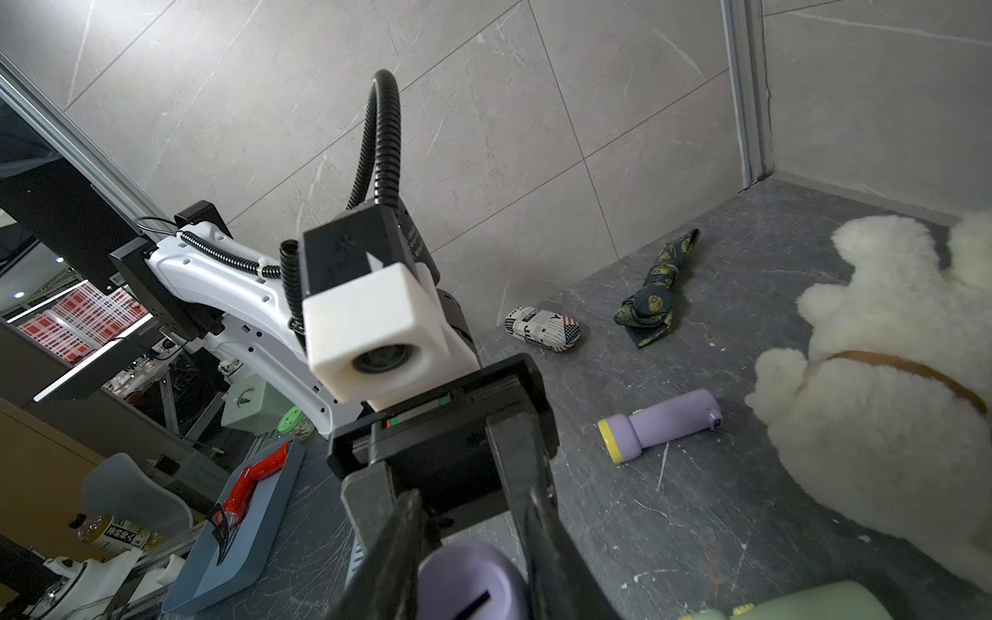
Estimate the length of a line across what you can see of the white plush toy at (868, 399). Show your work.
Real size: about 23.2 cm
Endpoints: (868, 217), (868, 527)
Apparent size = 527 - 217 = 310 px
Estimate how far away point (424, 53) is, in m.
0.56
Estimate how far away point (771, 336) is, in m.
0.41
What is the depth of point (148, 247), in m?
0.31
